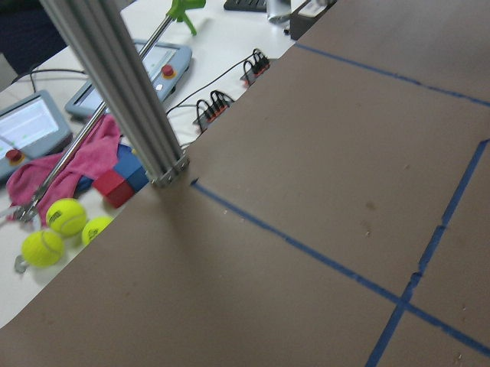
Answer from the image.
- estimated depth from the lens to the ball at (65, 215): 63.1 centimetres.
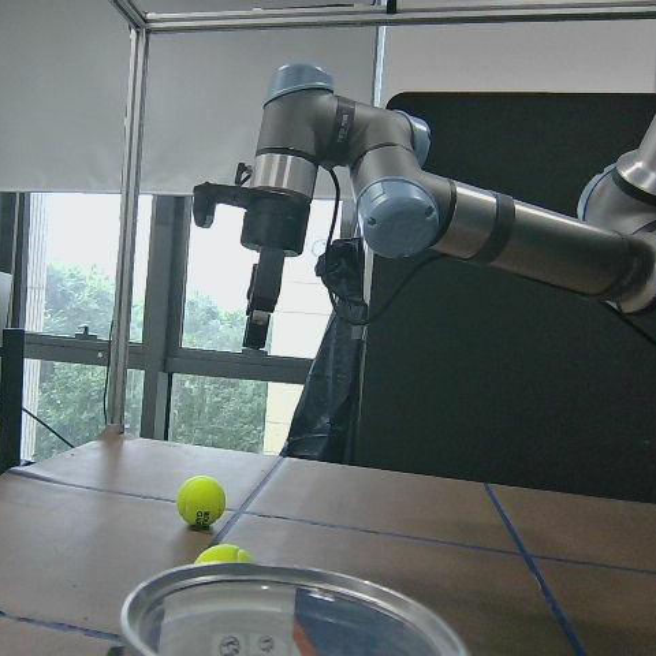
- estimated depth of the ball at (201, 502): 85.2 centimetres.
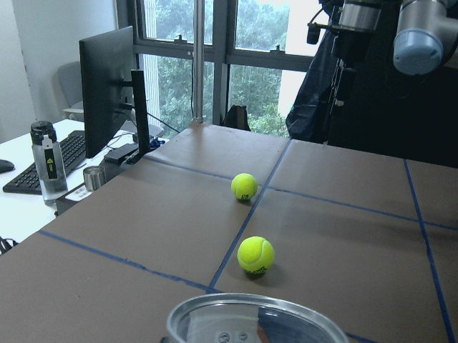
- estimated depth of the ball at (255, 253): 60.4 centimetres.
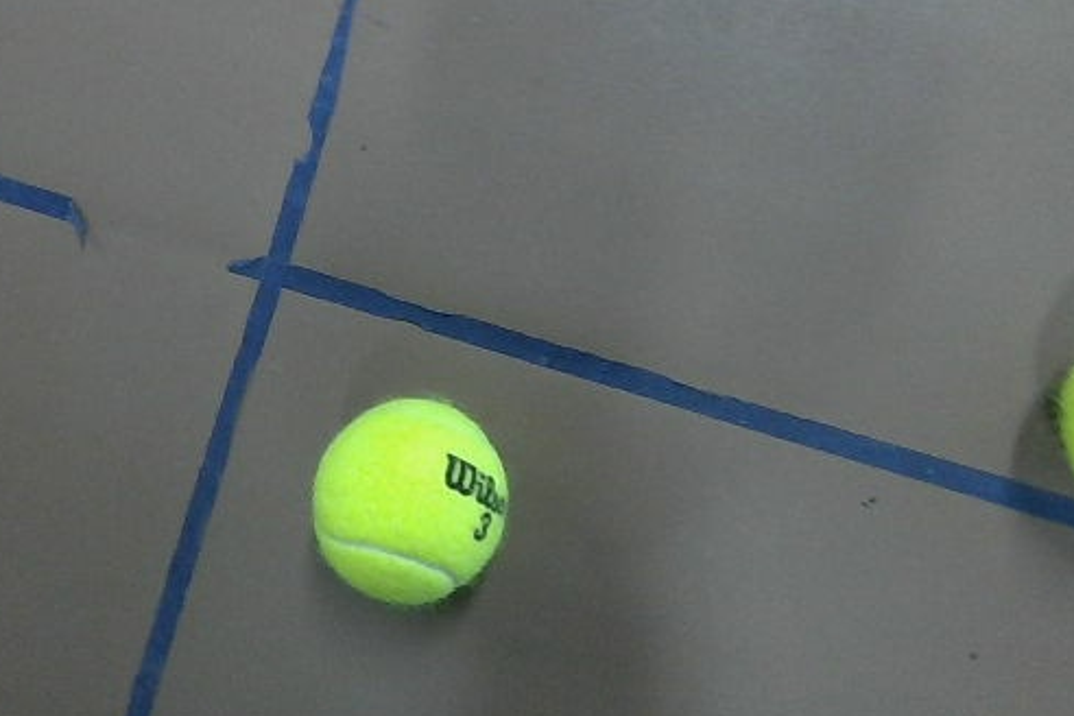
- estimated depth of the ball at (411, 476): 33.3 centimetres.
